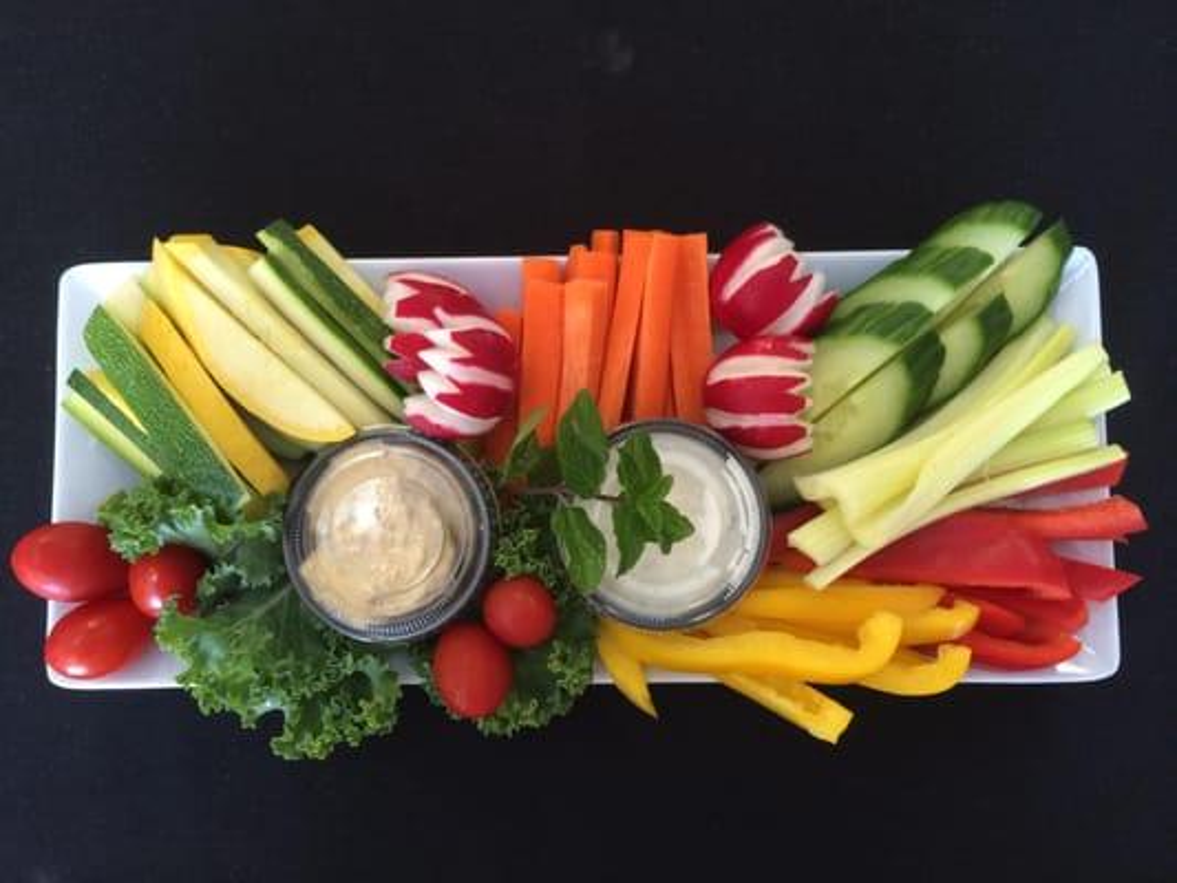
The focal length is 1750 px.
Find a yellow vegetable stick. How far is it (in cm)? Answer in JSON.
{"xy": [769, 652], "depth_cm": 57.0}
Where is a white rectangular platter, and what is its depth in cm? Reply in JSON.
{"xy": [497, 292], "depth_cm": 62.5}
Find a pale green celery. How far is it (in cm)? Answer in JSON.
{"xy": [977, 499], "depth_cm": 58.3}
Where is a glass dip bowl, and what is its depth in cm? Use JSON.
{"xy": [389, 535], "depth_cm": 55.6}
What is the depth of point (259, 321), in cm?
59.5
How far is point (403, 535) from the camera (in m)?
0.56
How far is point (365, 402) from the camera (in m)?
0.60
